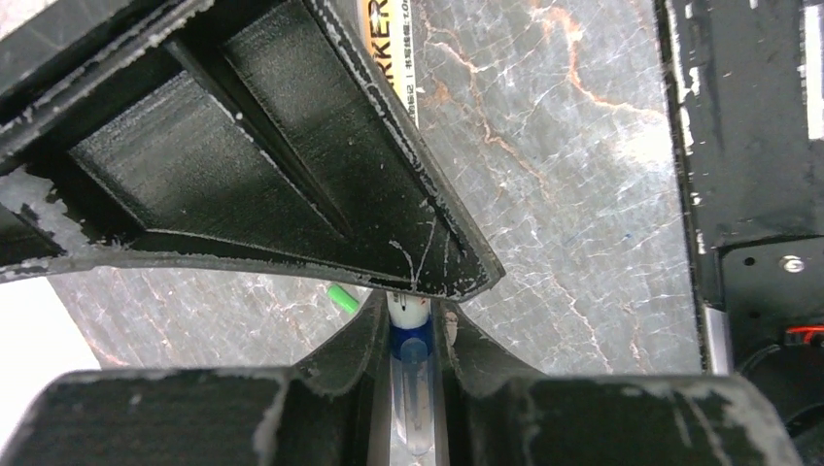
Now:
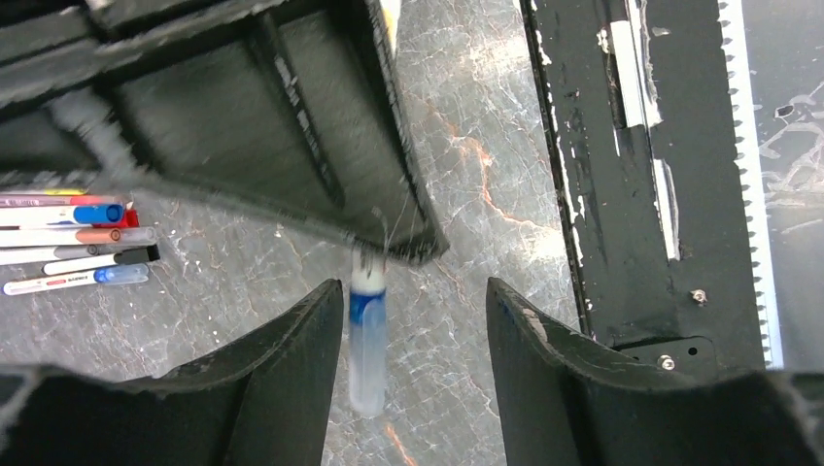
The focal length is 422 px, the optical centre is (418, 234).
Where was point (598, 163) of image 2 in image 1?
[722, 22]
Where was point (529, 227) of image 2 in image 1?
[625, 111]
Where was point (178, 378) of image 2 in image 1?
on the gripper
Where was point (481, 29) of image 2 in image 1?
out of view
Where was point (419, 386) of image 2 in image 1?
[500, 286]
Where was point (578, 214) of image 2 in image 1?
[689, 90]
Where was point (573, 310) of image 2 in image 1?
[675, 205]
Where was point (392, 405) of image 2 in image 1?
[473, 304]
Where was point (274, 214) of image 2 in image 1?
moved
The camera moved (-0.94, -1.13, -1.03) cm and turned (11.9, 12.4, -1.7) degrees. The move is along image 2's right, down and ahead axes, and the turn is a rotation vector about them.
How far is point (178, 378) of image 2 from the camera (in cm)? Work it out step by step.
Same point in image 1: it moves with the camera, so can't triangulate
Depth ≈ 6.8 cm
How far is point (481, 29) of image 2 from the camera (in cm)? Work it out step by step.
Same point in image 1: out of view, so can't triangulate
Depth ≈ 28.8 cm
